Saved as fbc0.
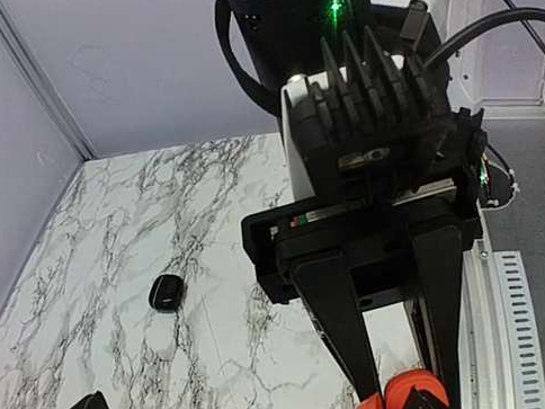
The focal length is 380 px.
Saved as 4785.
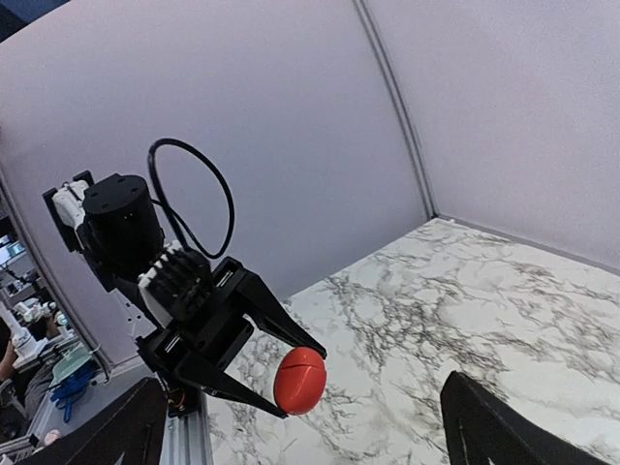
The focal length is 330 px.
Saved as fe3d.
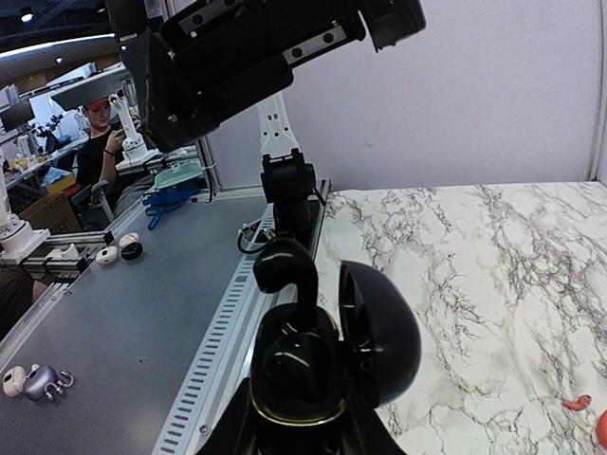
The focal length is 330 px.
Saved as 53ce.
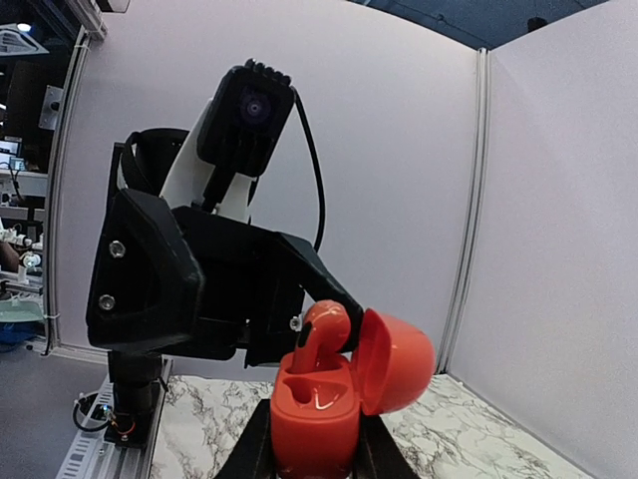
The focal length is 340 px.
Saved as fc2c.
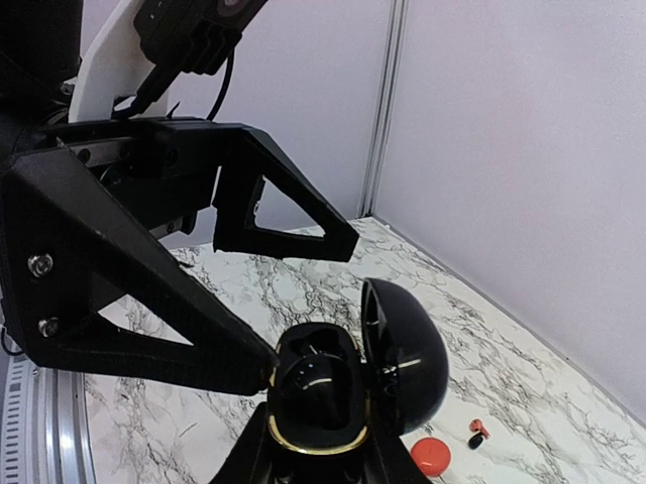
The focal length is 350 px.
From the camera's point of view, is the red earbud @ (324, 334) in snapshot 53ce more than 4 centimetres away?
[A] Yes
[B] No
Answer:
A
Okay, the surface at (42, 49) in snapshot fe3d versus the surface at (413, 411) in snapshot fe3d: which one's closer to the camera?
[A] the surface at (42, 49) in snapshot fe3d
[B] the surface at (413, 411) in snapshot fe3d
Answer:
B
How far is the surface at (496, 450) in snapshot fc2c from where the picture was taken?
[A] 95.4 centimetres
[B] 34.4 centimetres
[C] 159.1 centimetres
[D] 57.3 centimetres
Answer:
B
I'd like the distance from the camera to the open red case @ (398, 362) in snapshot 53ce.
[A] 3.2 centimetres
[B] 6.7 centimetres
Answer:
B
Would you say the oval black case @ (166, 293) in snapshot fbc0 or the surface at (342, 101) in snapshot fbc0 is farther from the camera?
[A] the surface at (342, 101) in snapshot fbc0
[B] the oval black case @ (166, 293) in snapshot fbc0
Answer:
B
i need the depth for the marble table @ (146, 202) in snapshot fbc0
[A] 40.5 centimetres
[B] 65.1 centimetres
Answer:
B
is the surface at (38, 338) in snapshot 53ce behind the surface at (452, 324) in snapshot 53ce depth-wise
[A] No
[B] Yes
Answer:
A
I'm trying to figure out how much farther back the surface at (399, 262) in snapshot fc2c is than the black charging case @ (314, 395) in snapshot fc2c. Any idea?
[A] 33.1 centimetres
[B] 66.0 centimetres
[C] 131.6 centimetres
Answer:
B
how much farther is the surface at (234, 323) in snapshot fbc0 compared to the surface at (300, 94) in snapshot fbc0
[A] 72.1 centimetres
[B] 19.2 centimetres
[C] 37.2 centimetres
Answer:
C
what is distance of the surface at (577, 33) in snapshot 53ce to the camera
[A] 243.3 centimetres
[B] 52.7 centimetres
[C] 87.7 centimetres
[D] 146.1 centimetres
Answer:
B
